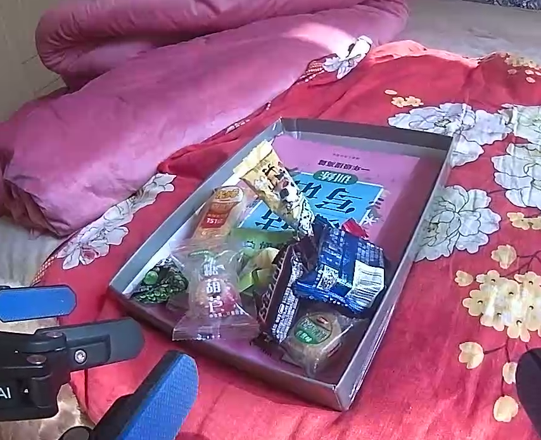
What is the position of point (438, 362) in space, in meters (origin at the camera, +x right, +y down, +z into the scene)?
(0.104, 0.092, 0.220)

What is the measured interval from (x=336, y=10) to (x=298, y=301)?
868 mm

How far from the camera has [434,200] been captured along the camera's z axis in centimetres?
32.8

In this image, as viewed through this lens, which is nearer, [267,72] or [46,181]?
[46,181]

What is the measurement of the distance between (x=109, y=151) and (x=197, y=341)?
0.32 meters

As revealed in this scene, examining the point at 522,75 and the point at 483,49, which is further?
the point at 483,49

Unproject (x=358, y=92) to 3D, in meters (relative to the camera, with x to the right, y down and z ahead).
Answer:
(0.130, -0.200, 0.576)

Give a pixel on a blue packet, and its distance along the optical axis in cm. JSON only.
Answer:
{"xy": [342, 272], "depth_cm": 24.8}

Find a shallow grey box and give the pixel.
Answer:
(396, 253)

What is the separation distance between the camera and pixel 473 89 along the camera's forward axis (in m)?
0.55

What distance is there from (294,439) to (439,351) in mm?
110

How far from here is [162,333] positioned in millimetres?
304

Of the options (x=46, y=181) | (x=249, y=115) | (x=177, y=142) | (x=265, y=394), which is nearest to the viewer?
(x=265, y=394)

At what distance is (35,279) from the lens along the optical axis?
1.416ft

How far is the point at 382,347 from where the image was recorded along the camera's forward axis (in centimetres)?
24.8

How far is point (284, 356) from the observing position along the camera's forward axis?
245 millimetres

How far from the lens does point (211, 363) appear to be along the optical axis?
27.3cm

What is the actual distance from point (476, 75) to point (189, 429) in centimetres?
69.1

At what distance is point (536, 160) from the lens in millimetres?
351
